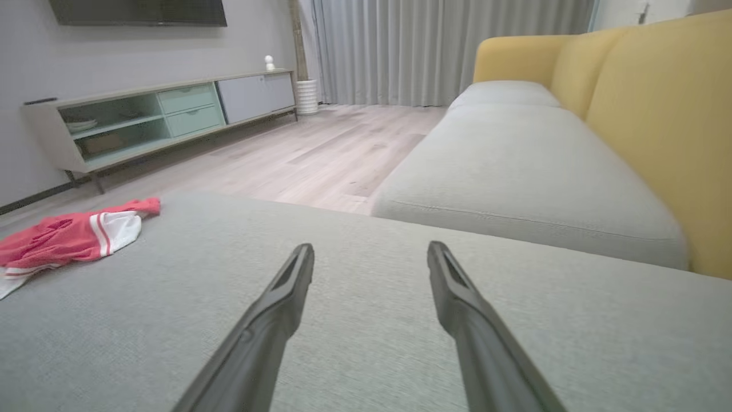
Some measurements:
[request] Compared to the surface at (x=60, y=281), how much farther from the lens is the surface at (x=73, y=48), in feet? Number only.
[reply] 3.8
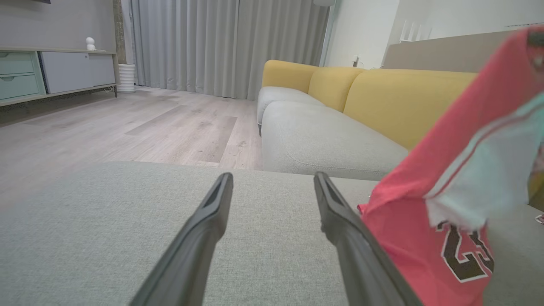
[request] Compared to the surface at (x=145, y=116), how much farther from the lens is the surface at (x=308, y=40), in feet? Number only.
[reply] 4.4
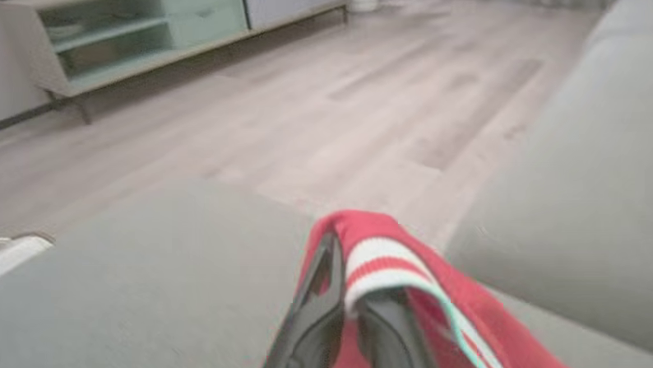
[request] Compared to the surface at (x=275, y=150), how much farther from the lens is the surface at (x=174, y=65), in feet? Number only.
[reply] 3.3
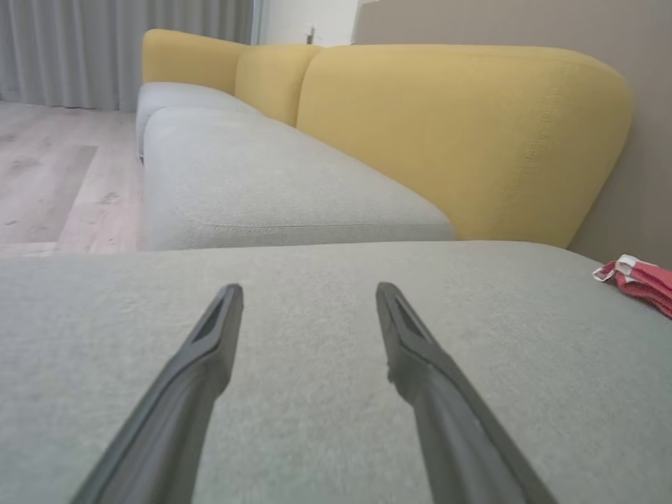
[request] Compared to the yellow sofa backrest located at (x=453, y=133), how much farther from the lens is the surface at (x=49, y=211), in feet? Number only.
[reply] 0.9
